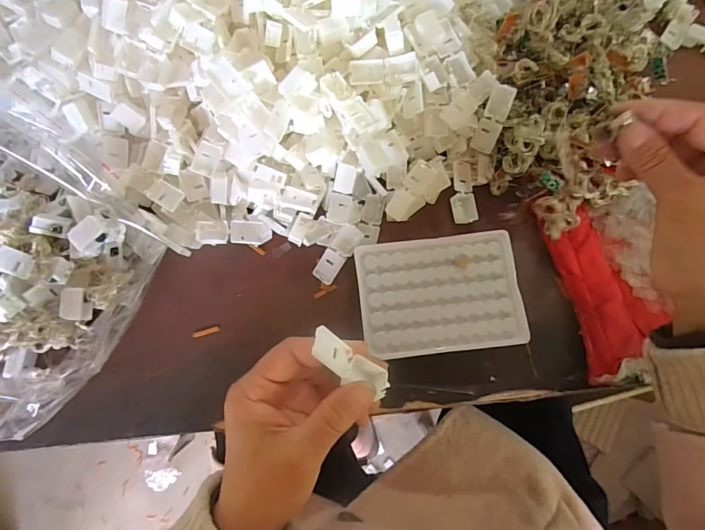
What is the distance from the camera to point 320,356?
22.7cm

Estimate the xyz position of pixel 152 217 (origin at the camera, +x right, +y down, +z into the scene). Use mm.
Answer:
(-171, -40, 359)

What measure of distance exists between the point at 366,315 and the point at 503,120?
19.8 cm

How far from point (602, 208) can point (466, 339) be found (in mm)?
179

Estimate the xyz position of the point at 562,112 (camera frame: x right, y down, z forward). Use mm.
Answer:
(177, -128, 353)

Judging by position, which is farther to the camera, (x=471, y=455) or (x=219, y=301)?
(x=471, y=455)

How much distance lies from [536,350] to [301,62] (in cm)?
30.5

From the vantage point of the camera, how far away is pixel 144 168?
0.354 m

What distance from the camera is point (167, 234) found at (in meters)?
0.362

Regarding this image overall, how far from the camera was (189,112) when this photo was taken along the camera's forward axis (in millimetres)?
370

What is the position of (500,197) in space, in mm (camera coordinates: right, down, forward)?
(137, -62, 391)

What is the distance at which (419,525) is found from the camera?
1.229 feet

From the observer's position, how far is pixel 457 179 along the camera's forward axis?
0.383 m

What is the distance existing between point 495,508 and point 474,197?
29.2 cm

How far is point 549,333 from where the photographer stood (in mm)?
358

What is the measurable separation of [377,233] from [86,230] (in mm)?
231

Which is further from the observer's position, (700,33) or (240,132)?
(700,33)

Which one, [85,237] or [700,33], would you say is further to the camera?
[700,33]

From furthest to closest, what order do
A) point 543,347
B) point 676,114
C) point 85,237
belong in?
point 543,347, point 85,237, point 676,114

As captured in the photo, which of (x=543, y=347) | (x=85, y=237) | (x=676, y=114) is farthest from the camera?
(x=543, y=347)

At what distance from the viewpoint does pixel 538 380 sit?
348mm

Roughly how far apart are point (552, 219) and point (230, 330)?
0.951 feet

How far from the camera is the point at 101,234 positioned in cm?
32.0
